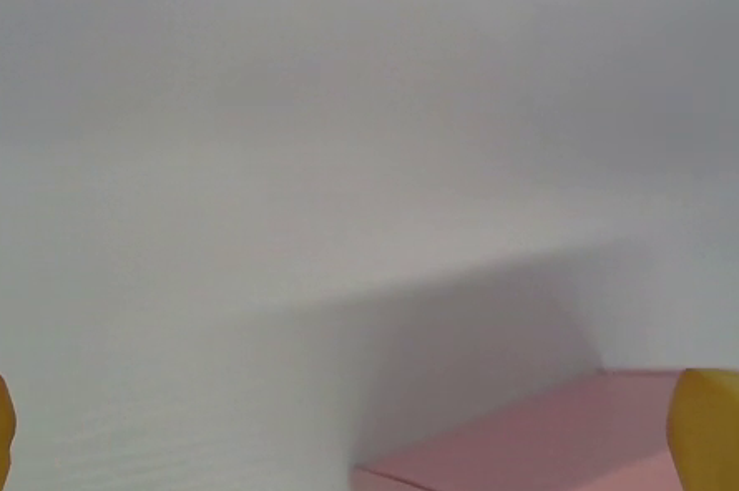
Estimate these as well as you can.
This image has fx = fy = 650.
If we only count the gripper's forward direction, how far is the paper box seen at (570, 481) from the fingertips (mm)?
Close to 70 mm.
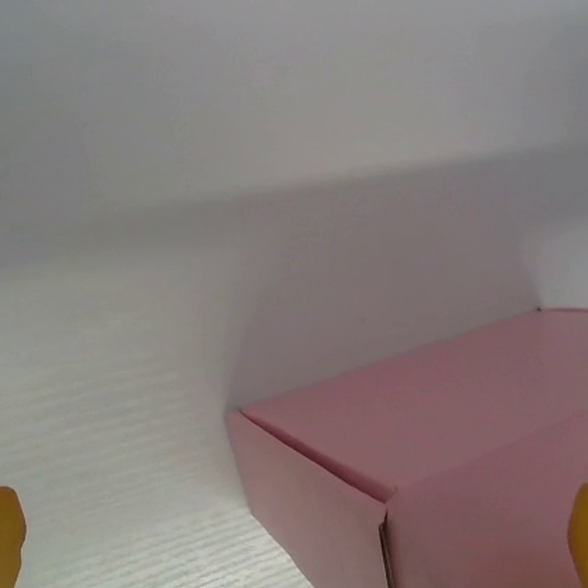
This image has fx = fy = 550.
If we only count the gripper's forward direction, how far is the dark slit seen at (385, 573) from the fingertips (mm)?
Close to 7 mm.
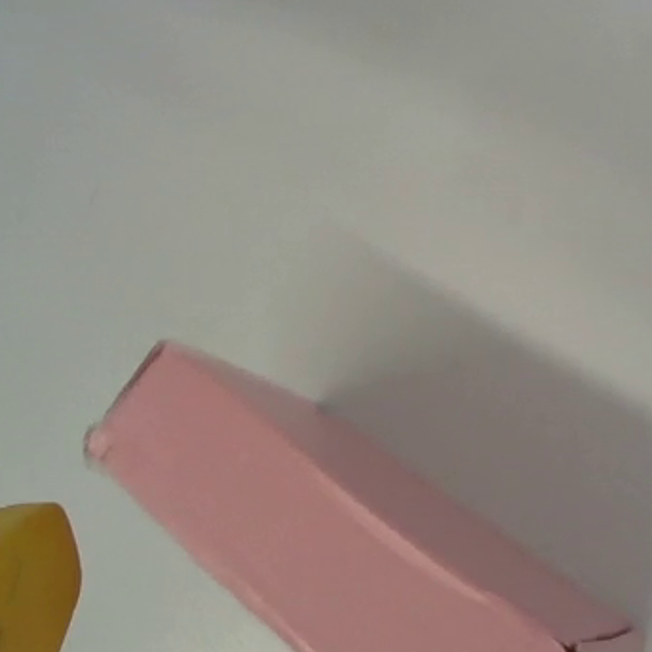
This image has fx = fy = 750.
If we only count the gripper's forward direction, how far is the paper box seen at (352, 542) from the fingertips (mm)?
Close to 63 mm.
